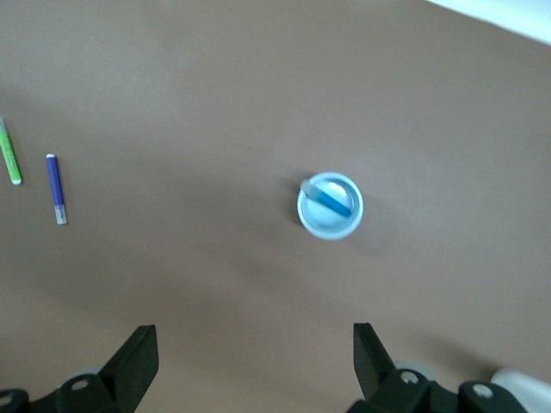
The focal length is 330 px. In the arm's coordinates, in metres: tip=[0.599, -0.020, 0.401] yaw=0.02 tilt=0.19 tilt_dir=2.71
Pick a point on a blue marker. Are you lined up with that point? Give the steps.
Blue marker: at (330, 200)
Going straight down, the gripper lands at: (309, 234)
Gap right in the image ≈ 0.035 m
Gap up in the image ≈ 0.057 m
Image right, in the arm's axes = (cos(yaw), sin(yaw)) = (cos(0.02), sin(0.02)) = (1.000, 0.020)
Image up, in the arm's axes = (-sin(yaw), cos(yaw)) = (-0.020, 1.000)
Move = gap right × image right + gap up × image up = 0.035 × (1.000, 0.020) + 0.057 × (-0.020, 1.000) = (0.034, 0.058) m
Goal = tip + move = (0.599, -0.020) + (0.034, 0.058) = (0.633, 0.038) m
Distance to move = √(0.034² + 0.058²) = 0.067 m
Lined up (within 0.02 m)? 0.067 ≥ 0.02, so no
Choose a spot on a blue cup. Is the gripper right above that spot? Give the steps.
Blue cup: at (317, 226)
Going straight down, the gripper lands at: (309, 234)
Gap right in the image ≈ 0.015 m
Gap up in the image ≈ 0.017 m
Image right, in the arm's axes = (cos(yaw), sin(yaw)) = (cos(0.02), sin(0.02)) = (1.000, 0.020)
Image up, in the arm's axes = (-sin(yaw), cos(yaw)) = (-0.020, 1.000)
Move = gap right × image right + gap up × image up = 0.015 × (1.000, 0.020) + 0.017 × (-0.020, 1.000) = (0.015, 0.017) m
Goal = tip + move = (0.599, -0.020) + (0.015, 0.017) = (0.614, -0.003) m
Distance to move = √(0.015² + 0.017²) = 0.023 m
Lined up (within 0.02 m)? 0.023 ≥ 0.02, so no
